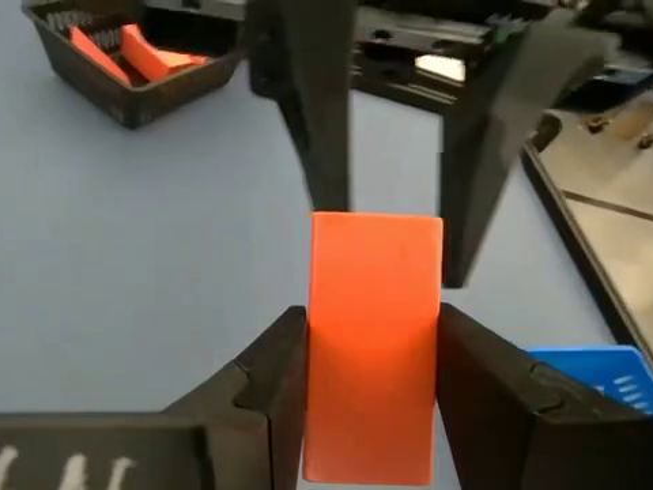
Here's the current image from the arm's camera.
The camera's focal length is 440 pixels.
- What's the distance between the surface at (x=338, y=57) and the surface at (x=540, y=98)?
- About 59 millimeters.
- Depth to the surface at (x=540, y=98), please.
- About 125 millimeters.
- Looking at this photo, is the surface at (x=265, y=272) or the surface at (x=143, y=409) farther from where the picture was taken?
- The surface at (x=265, y=272).
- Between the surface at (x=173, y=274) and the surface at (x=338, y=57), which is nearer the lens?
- The surface at (x=338, y=57).
